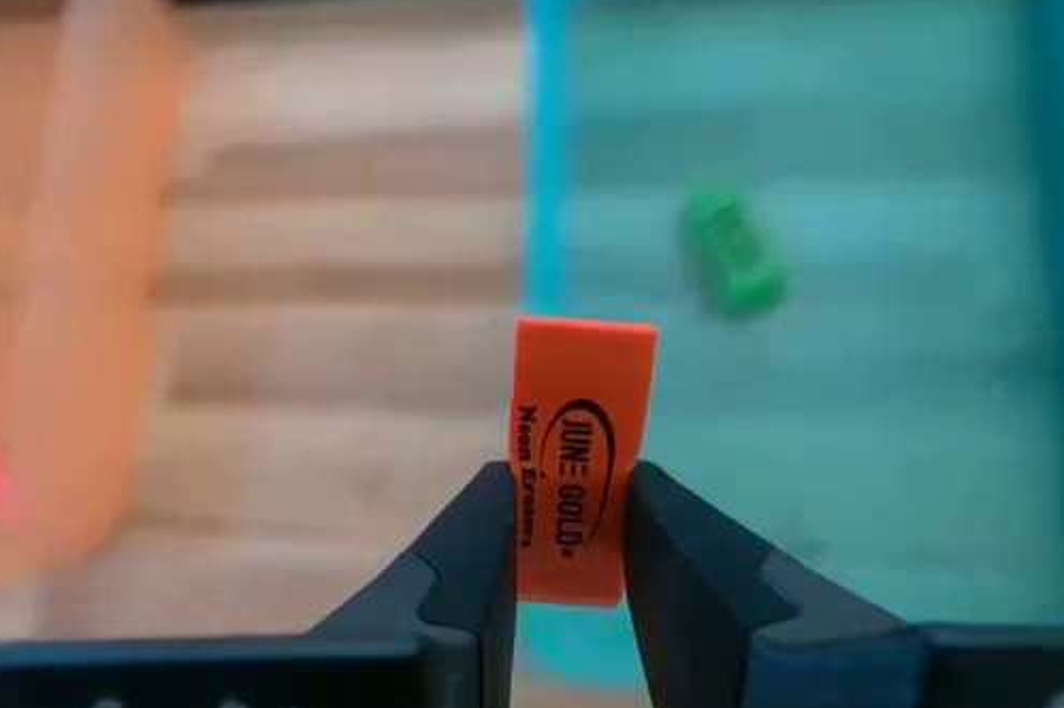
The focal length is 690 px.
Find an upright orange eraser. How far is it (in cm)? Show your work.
Pixel: (581, 459)
Edges: (509, 458), (635, 465)
Span in the image = sqrt((635 - 509)^2 + (465 - 458)^2) = 126 px
Real span: about 1.8 cm
Depth = focal length * real span / span in the image = 690 * 1.8 / 126 = 9.9 cm
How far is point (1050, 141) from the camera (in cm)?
24.3
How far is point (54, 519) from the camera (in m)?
0.232
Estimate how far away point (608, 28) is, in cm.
28.2
